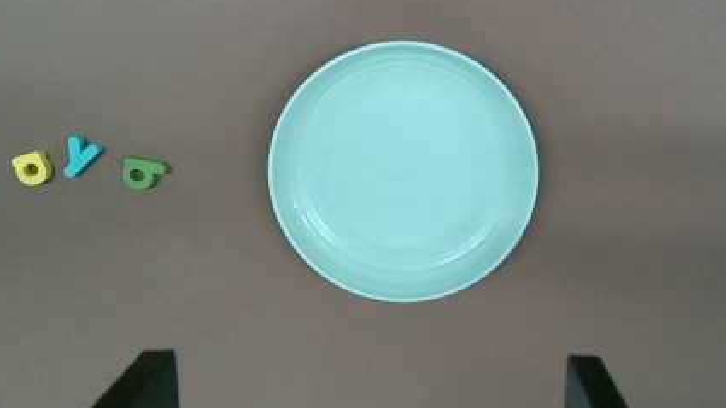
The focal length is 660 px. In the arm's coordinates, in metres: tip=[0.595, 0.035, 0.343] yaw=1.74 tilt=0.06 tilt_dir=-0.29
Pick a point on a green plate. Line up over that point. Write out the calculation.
Green plate: at (403, 156)
Going straight down, the gripper lands at: (414, 131)
Error right in the image ≈ -0.008 m
Error up in the image ≈ -0.020 m
Image right, in the arm's axes = (cos(yaw), sin(yaw)) = (cos(1.74), sin(1.74)) = (-0.168, 0.986)
Image up, in the arm's axes = (-sin(yaw), cos(yaw)) = (-0.986, -0.168)
Move = error right × image right + error up × image up = -0.008 × (-0.168, 0.986) + (-0.020) × (-0.986, -0.168) = (0.021, -0.005) m
Goal = tip + move = (0.595, 0.035) + (0.021, -0.005) = (0.616, 0.030) m
Length of the move = √(0.021² + (-0.005)²) = 0.022 m
Lined up already (within 0.02 m)? 0.022 ≥ 0.02, so no
